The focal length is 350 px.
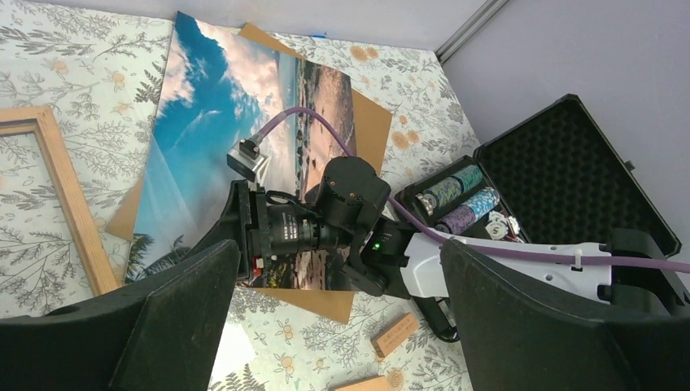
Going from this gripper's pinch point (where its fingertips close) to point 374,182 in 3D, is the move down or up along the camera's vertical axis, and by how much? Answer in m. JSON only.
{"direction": "up", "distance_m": 0.035}

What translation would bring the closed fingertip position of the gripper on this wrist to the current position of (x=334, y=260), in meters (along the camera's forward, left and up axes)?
(0.338, 0.015, -0.066)

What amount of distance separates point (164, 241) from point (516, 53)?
786 millimetres

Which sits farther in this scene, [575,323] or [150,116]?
[150,116]

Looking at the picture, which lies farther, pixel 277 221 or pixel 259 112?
pixel 259 112

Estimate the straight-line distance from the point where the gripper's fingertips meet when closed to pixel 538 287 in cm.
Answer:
7.9

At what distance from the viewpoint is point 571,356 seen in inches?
2.53

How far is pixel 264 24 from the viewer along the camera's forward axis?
0.595m

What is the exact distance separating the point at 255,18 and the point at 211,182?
0.310 m

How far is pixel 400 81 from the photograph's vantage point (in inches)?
29.20

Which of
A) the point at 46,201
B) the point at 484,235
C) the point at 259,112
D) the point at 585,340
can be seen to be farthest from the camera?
the point at 484,235

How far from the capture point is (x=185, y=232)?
1.326ft

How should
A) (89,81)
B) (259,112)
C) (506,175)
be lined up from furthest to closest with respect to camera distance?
(506,175) > (259,112) > (89,81)

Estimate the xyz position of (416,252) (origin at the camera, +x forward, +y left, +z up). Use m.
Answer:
(0.362, -0.072, -0.055)

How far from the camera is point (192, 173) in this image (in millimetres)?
435

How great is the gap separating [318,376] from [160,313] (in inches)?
15.08

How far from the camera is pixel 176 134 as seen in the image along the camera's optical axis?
0.443 metres

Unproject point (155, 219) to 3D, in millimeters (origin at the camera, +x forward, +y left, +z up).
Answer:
(393, 216, -23)

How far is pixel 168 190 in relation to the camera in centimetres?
41.3

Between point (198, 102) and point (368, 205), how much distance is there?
0.300 meters

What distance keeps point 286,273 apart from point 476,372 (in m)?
0.357

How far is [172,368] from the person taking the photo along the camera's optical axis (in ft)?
0.299

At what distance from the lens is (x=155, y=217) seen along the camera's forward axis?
39.3 centimetres

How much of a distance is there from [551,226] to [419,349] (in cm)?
35.1

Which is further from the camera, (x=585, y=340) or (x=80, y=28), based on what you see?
(x=80, y=28)

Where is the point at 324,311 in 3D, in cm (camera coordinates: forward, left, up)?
(45.2, 2.9, -14.5)

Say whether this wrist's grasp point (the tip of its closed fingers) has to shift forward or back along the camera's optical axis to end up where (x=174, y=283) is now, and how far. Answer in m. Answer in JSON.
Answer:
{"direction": "back", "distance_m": 0.056}
